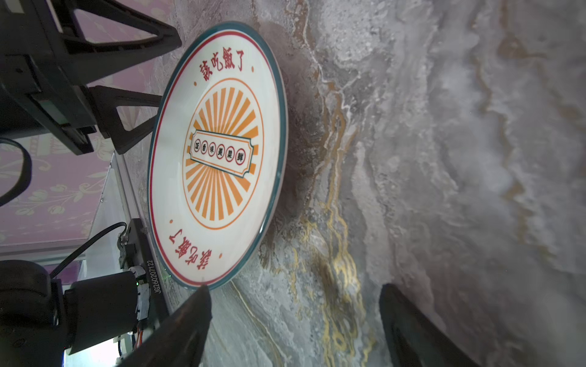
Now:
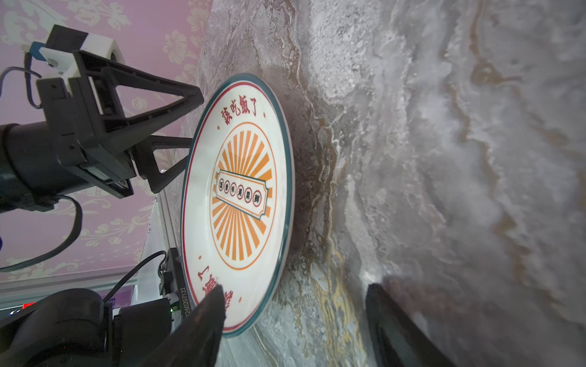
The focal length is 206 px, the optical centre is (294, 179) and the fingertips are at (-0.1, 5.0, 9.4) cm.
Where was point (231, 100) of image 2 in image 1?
[213, 52]
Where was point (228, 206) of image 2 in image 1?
[205, 167]
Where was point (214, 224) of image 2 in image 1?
[188, 187]
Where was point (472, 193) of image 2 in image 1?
[486, 162]
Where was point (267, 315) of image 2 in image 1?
[257, 282]
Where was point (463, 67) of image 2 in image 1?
[490, 40]
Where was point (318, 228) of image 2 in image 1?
[320, 195]
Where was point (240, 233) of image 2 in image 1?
[220, 193]
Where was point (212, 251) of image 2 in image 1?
[186, 214]
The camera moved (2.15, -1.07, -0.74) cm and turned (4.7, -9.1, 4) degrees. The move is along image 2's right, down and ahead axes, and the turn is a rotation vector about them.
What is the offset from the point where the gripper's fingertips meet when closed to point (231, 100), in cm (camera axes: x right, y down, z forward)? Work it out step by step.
Match in image 1: (213, 52)
Lens distortion: small
Corrected for the turn = (213, 52) rotated by (-4.7, 9.1, -4) degrees = (244, 84)
Shift in y = 84 - 100 = -16 px
Pixels from centre = 84 - 179 = -95 px
Depth = (focal length · move down - pixels from centre · move ahead) / shift = (206 · (-1.07) - (-95) · (-0.74)) / (-16) = (-220.42 - 70.3) / (-16) = -290.72 / (-16) = 18.2 cm
Right of the camera ≈ -5.5 cm
Down from the camera ≈ -6.5 cm
From the fingertips = (right, down, depth) - fingertips = (-5.5, -6.5, 18.2) - (-0.1, 5.0, 9.4) = (-5.4, -11.5, 8.8) cm
If I closed now, would that point be between the fingertips? no
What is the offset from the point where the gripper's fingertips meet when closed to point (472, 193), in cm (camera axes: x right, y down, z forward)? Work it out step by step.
Match in image 1: (486, 162)
Lens distortion: small
Corrected for the turn = (486, 162) rotated by (-4.7, 9.1, -4) degrees = (555, 160)
Shift in x = 555 - 472 = 83 px
Pixels from centre = 555 - 294 = 261 px
Depth = (focal length · move right - pixels from centre · move ahead) / shift = (206 · 2.15 - 261 · (-0.74)) / 83 = (442.9 - (-193.14)) / 83 = 636.04 / 83 = 7.7 cm
Right of the camera = (x - centre x) · depth / focal length = (472 - 294) · 7.7 / 206 = 6.7 cm
Down from the camera = (y - centre y) · depth / focal length = (193 - 179) · 7.7 / 206 = 0.5 cm
From the fingertips = (right, down, depth) - fingertips = (6.7, 0.5, 7.7) - (-0.1, 5.0, 9.4) = (6.8, -4.5, -1.7) cm
If I closed now, would that point be between the fingertips? no
